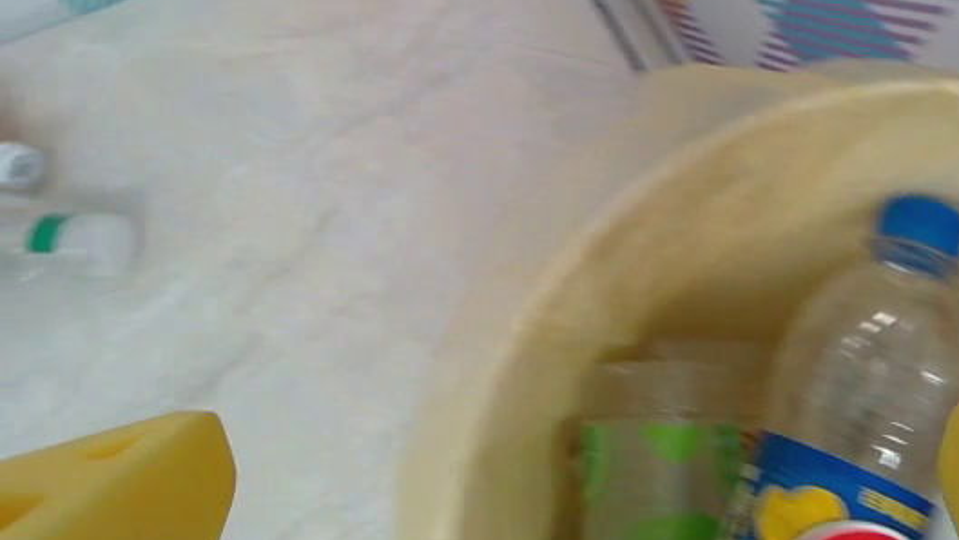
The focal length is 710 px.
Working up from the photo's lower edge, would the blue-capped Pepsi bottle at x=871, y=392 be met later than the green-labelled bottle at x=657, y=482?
yes
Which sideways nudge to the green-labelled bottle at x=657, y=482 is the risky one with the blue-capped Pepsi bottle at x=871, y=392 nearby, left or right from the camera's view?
right
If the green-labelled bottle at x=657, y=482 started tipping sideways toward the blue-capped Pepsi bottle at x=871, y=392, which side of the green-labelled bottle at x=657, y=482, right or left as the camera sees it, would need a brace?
right
